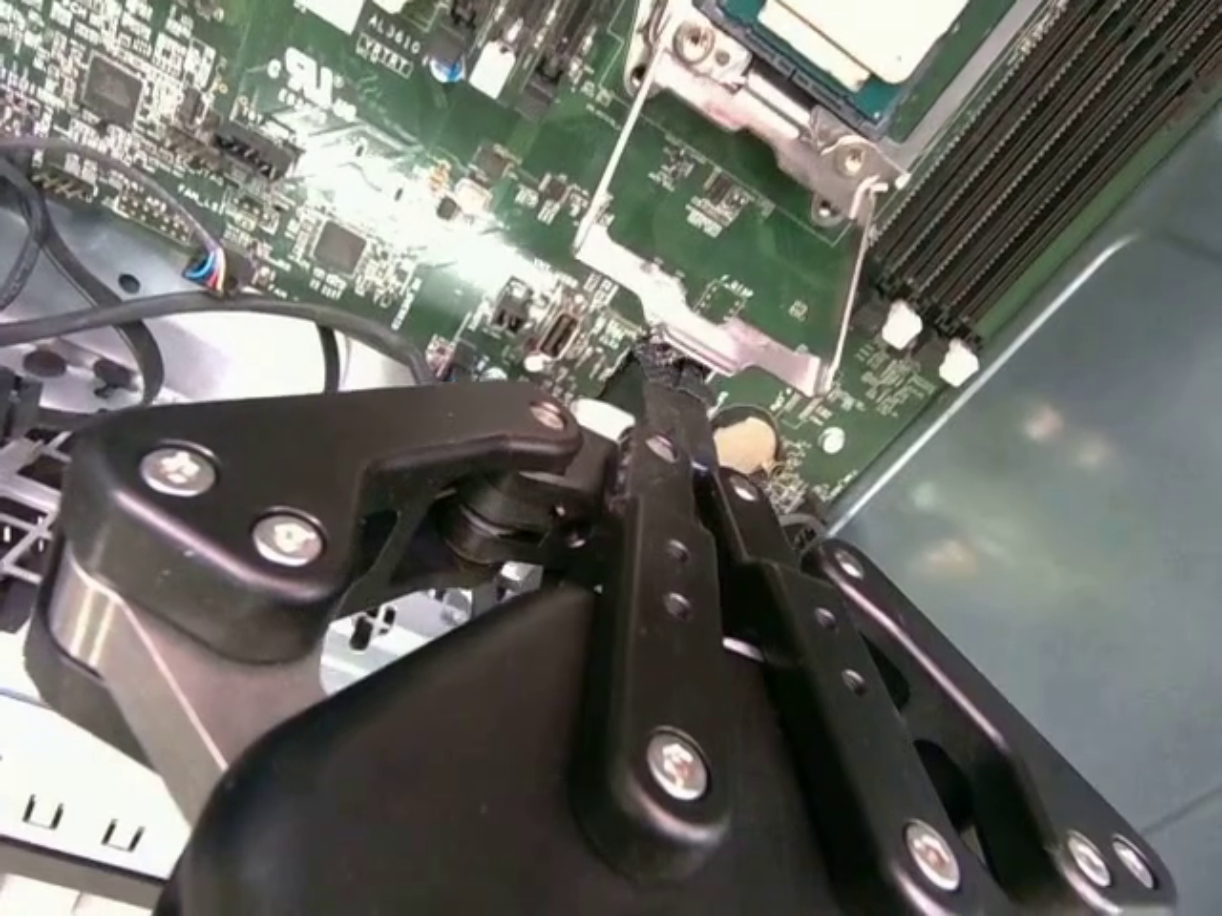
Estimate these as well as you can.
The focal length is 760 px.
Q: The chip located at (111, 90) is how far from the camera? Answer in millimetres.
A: 172mm from the camera.
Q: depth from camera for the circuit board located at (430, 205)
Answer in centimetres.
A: Its depth is about 18.8cm.
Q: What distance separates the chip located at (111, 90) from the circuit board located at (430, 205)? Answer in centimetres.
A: roughly 7.5cm
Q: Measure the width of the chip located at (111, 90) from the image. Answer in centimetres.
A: 1.2cm
